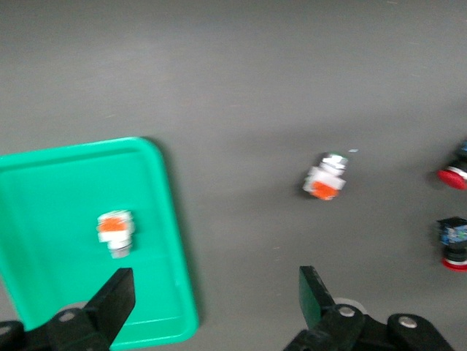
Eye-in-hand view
> Which horizontal and vertical shift centers the end effector on the green tray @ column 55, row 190 in mm? Format: JSON Count right and down as positive.
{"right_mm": -249, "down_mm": -24}
> I want to know how far the green tray is from the camera. Give it in mm. Format: JSON
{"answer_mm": 403}
